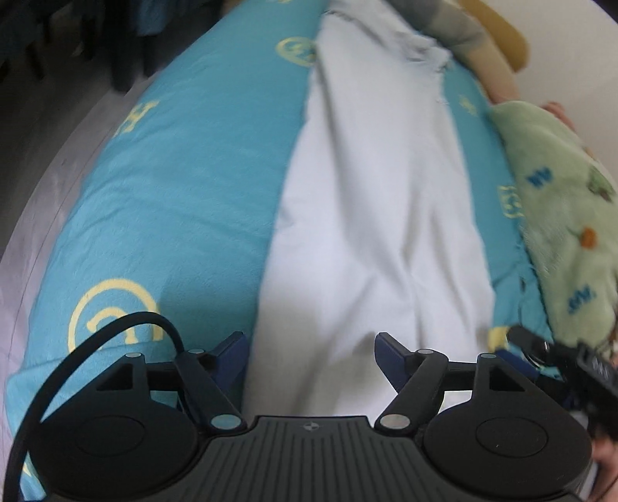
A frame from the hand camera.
Of the spot at x=535, y=306 and the spot at x=138, y=230, which lies nearer to the camera? Use a full sentence.
The spot at x=535, y=306 and the spot at x=138, y=230 differ in depth, and the closer of them is the spot at x=138, y=230.
Which one is closer to the lens, the spot at x=106, y=178 or the spot at x=506, y=216, in this image? Use a full sentence.
Of the spot at x=106, y=178 and the spot at x=506, y=216, nearest the camera position is the spot at x=106, y=178.
I'd like the distance from the camera to the spot at x=548, y=298. [centimetres] Round it. Use a full sentence.
Relative to the camera, the spot at x=548, y=298 sits at a depth of 41 centimeters.
the depth at the spot at x=317, y=310? [centimetres] Round it. Tell me briefly.
The depth of the spot at x=317, y=310 is 20 centimeters.
